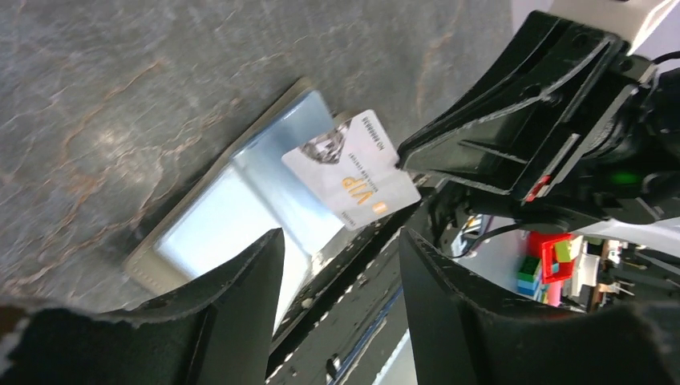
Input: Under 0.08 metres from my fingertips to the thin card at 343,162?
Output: yes
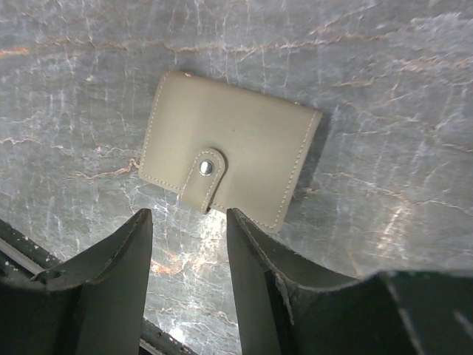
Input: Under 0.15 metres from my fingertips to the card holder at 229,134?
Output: yes
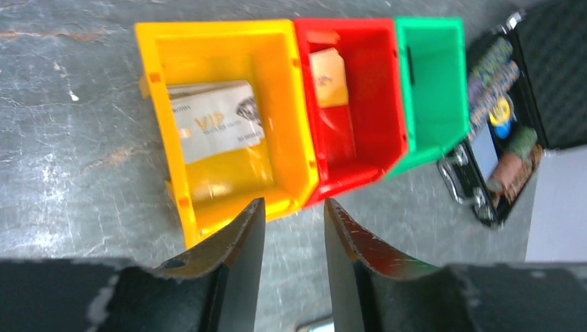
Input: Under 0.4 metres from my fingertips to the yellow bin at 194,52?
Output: yes
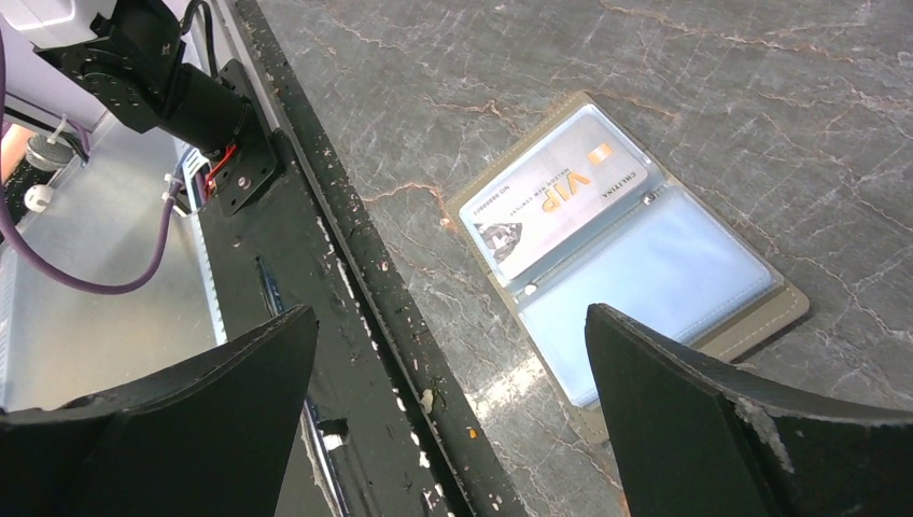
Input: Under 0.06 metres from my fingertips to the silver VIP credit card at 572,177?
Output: no
